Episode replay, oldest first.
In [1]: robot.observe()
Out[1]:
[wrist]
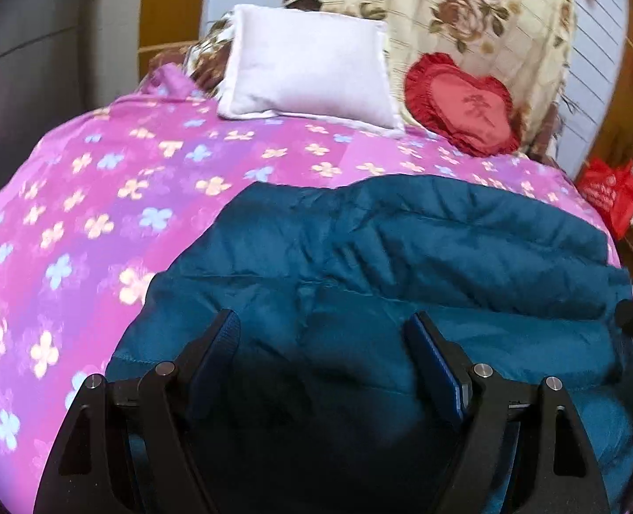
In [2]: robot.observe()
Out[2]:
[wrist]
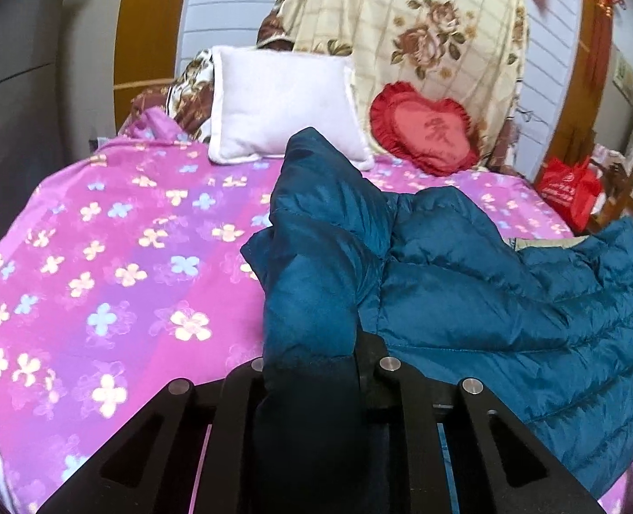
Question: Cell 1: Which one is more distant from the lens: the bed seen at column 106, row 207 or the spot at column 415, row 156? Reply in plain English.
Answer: The spot at column 415, row 156 is further away.

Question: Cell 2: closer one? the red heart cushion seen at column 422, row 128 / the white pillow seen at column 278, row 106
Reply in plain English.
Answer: The white pillow sits closer.

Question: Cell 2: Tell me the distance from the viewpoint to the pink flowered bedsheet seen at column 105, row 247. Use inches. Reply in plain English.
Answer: That's 12 inches.

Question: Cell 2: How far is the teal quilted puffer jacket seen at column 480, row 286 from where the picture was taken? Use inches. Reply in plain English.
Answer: It's 5 inches away.

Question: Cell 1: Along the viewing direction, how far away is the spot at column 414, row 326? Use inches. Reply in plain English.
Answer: Its depth is about 4 inches.

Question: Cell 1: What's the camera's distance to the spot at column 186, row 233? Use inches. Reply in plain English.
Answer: That's 9 inches.

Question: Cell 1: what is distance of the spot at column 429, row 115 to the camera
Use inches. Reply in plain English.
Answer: Around 27 inches.

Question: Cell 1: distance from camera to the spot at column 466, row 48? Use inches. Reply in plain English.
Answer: Close to 23 inches.

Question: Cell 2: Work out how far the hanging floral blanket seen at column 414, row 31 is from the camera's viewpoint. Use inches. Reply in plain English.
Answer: Estimated at 25 inches.

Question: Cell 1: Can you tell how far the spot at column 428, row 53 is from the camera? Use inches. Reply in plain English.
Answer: I'd estimate 25 inches.

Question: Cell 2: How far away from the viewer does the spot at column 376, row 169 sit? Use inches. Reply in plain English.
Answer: I'd say 27 inches.

